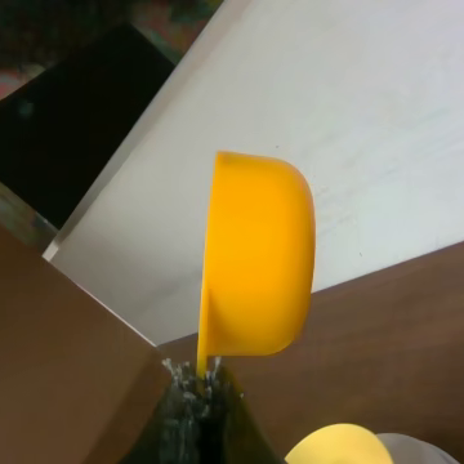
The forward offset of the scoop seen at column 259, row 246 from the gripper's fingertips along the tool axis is 2.0 centimetres.
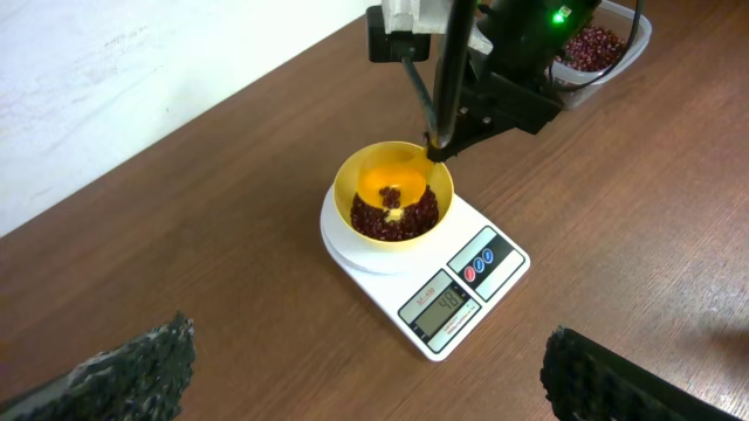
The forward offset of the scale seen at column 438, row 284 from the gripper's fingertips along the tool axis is 24.7 centimetres.
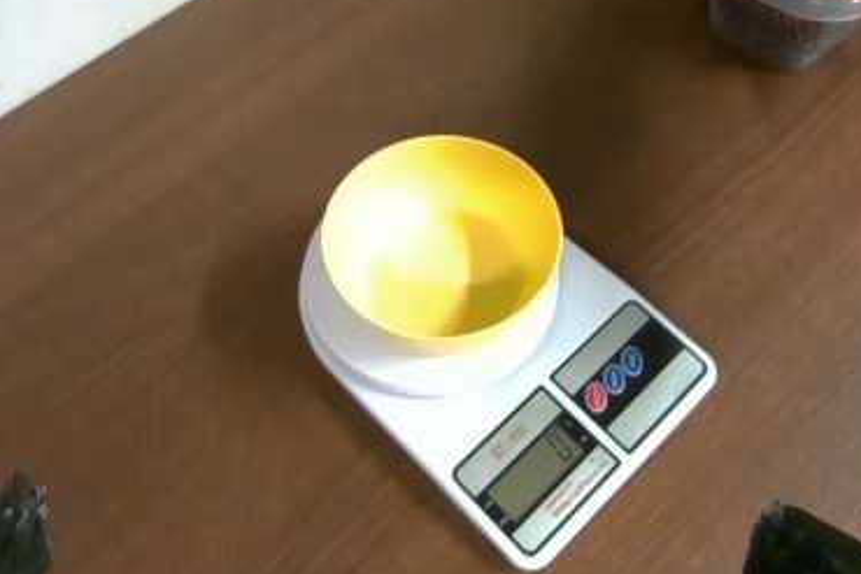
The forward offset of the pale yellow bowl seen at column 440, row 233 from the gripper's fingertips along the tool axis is 32.1 centimetres.
